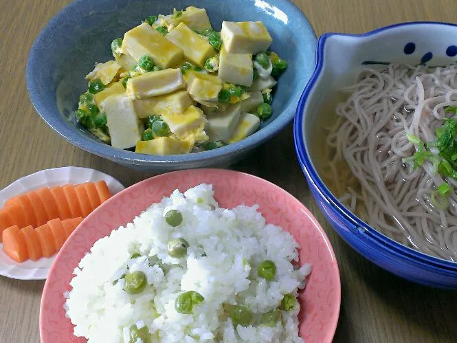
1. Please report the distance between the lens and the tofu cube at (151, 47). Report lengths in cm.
34.0 centimeters.
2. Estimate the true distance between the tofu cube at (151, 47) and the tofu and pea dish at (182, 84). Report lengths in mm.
32 millimeters.
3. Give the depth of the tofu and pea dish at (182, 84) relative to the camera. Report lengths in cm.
33.3 centimeters.
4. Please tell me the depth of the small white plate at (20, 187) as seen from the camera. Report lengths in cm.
32.2 centimeters.
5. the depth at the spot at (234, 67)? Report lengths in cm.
34.3 centimeters.
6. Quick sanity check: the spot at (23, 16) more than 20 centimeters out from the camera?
Yes.
